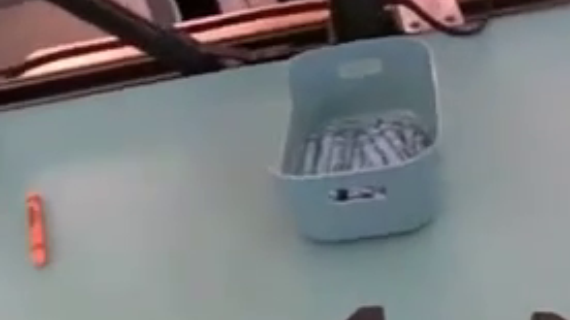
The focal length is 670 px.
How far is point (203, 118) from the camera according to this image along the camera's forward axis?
567mm

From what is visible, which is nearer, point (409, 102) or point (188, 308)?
point (188, 308)

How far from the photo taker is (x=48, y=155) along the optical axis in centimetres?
57.8

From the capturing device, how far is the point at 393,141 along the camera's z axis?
0.46 meters

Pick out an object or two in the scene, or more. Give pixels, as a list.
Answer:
- pale blue bin (362, 155)

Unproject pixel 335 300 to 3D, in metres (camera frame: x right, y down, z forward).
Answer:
(0.029, 0.079, 0.371)

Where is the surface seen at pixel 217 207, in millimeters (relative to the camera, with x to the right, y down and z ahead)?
(-44, 33, 467)

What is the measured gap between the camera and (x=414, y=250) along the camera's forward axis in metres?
0.39

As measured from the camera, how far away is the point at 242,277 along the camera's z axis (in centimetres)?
40.6

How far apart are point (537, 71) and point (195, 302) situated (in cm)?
31.1

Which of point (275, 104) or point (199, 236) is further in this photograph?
point (275, 104)

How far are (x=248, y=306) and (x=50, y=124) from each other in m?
0.31

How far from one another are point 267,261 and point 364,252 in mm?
60

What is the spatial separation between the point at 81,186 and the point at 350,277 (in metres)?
0.24

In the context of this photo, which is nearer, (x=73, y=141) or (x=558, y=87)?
(x=558, y=87)

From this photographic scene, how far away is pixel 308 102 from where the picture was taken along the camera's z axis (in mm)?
504

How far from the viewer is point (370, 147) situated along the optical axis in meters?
0.45

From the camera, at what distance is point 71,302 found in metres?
0.43
